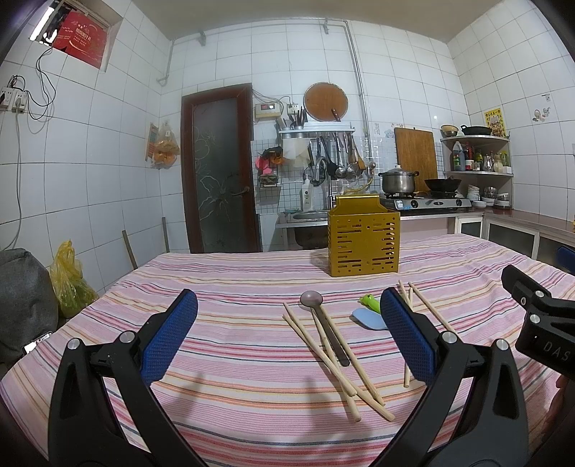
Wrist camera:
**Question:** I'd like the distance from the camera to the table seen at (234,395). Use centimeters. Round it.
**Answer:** 17 centimeters.

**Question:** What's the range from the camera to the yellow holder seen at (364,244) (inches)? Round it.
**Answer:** 17 inches.

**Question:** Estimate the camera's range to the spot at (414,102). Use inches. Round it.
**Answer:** 62 inches.

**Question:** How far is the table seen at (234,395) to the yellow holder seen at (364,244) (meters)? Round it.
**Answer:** 0.37 meters.

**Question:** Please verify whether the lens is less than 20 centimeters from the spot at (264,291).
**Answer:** No.

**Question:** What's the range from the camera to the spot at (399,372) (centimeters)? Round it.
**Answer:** 17 centimeters.

